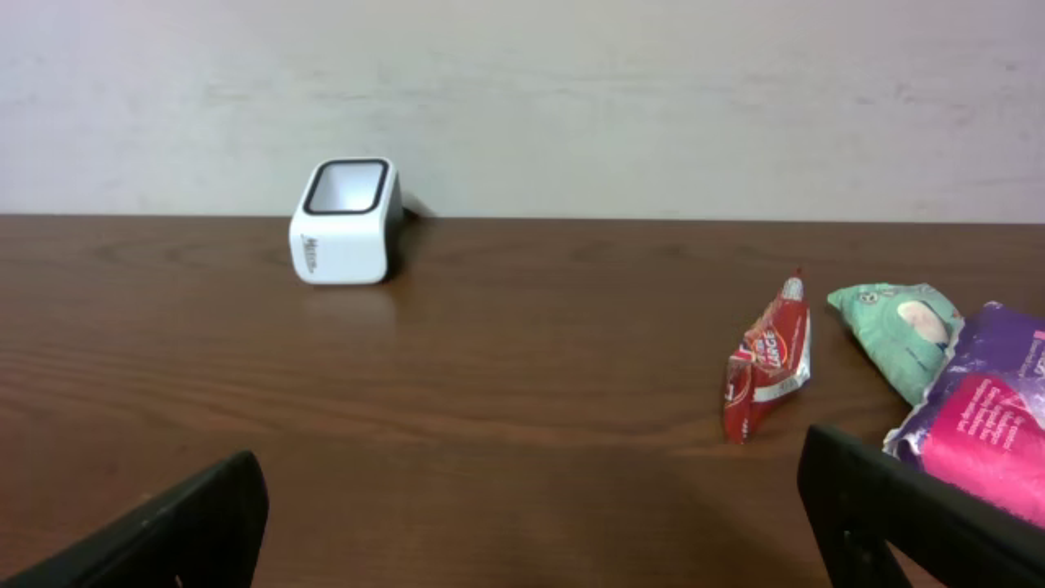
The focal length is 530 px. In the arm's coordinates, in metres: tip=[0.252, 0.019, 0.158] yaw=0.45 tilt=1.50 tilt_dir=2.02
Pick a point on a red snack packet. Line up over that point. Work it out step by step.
Red snack packet: pixel (768, 368)
Where the gripper would land: below the picture
Gap right in the picture ≈ 0.154 m
Gap up in the picture ≈ 0.201 m
Picture right, in the arm's axes = (cos(yaw), sin(yaw)) = (cos(0.45), sin(0.45)) = (0.900, 0.435)
Picture up, in the arm's axes = (-sin(yaw), cos(yaw)) = (-0.435, 0.900)
Move = gap right × picture right + gap up × picture up = 0.154 × (0.900, 0.435) + 0.201 × (-0.435, 0.900) = (0.051, 0.248) m
New position = tip + move = (0.252, 0.019) + (0.051, 0.248) = (0.303, 0.267) m
Length of the move = √(0.051² + 0.248²) = 0.253 m
Lined up before the move (within 0.02 m)? 0.253 ≥ 0.02, so no
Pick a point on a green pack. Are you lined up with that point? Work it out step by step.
Green pack: pixel (905, 320)
Where the gripper would land: below the picture
Gap right in the picture ≈ 0.260 m
Gap up in the picture ≈ 0.237 m
Picture right, in the arm's axes = (cos(yaw), sin(yaw)) = (cos(0.45), sin(0.45)) = (0.900, 0.435)
Picture up, in the arm's axes = (-sin(yaw), cos(yaw)) = (-0.435, 0.900)
Move = gap right × picture right + gap up × picture up = 0.260 × (0.900, 0.435) + 0.237 × (-0.435, 0.900) = (0.131, 0.326) m
New position = tip + move = (0.252, 0.019) + (0.131, 0.326) = (0.383, 0.345) m
Length of the move = √(0.131² + 0.326²) = 0.351 m
Lined up (within 0.02 m)? 0.351 ≥ 0.02, so no
